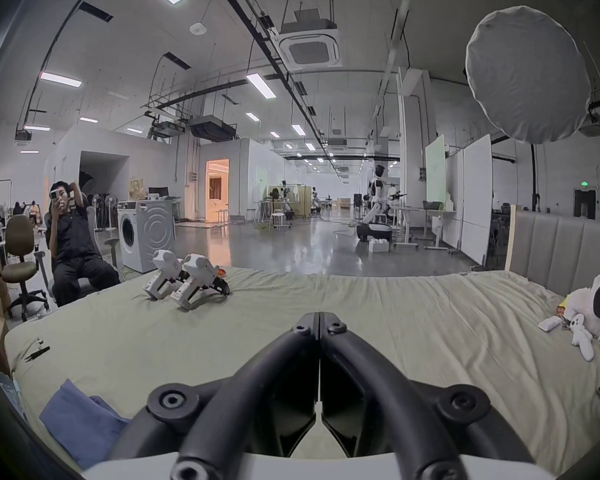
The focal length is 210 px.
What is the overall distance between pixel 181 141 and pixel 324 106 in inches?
212.86

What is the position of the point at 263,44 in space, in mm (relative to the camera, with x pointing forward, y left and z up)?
(2491, 720, 3286)

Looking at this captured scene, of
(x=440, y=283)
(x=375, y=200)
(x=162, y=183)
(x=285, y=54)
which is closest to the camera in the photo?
(x=440, y=283)

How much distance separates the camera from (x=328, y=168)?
23.501 ft

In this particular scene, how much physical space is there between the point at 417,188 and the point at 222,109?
6746 millimetres

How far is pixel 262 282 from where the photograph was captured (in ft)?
3.023

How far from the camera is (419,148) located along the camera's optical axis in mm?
4825

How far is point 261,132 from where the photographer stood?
7291 mm

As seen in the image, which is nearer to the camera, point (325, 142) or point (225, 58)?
point (225, 58)

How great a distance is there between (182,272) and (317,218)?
6.416 meters

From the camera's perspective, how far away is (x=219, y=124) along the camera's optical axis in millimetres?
5873

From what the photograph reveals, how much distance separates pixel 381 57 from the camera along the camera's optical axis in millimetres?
3839

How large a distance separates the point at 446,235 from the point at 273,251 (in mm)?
3305

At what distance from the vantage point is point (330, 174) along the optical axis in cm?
717.2

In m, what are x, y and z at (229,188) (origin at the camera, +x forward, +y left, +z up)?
(7.009, 2.500, 1.757)

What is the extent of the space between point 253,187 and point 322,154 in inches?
109.74

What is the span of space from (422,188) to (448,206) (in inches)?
85.20

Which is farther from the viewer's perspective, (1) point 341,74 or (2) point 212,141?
(2) point 212,141

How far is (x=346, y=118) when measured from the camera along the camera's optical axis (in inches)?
277.22

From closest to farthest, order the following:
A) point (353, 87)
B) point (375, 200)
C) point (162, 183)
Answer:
point (375, 200) < point (353, 87) < point (162, 183)

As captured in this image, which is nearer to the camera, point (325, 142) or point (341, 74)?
point (341, 74)

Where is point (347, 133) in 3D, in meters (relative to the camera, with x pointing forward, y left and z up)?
(7.309, -1.815, 4.125)

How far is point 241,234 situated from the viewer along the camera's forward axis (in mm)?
5036
